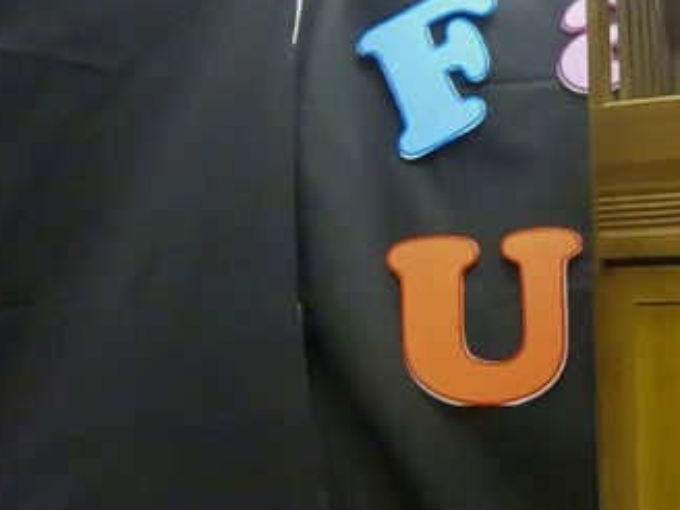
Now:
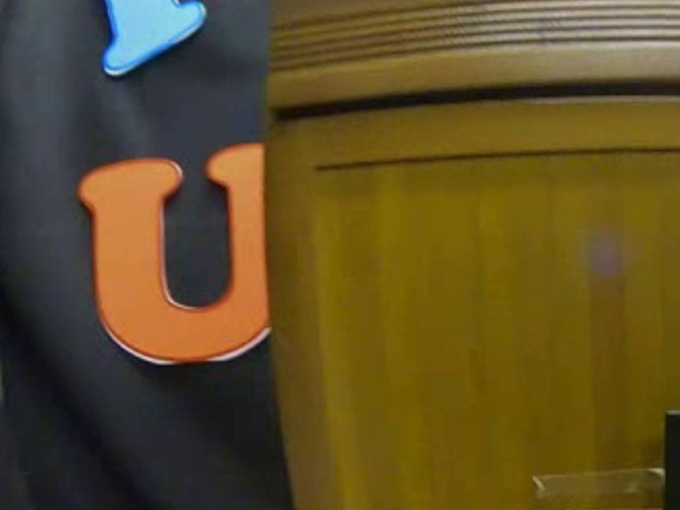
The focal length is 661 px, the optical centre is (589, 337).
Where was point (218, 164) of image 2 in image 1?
[511, 244]
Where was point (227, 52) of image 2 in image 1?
[507, 145]
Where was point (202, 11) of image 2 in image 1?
[482, 106]
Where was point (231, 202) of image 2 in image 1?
[523, 276]
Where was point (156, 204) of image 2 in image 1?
[457, 274]
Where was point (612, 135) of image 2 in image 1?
out of view
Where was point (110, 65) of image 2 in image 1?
[405, 150]
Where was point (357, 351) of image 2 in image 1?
[660, 430]
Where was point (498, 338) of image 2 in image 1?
out of view
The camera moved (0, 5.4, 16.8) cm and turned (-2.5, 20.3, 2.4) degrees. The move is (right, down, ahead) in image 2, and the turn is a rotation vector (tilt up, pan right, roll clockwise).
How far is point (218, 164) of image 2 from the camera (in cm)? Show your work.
Same point in image 1: (511, 244)
Lens distortion: too large to triangulate
Depth ≈ 69.1 cm
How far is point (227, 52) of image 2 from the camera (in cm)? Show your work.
Same point in image 1: (507, 145)
Lens distortion: too large to triangulate
Depth ≈ 67.4 cm
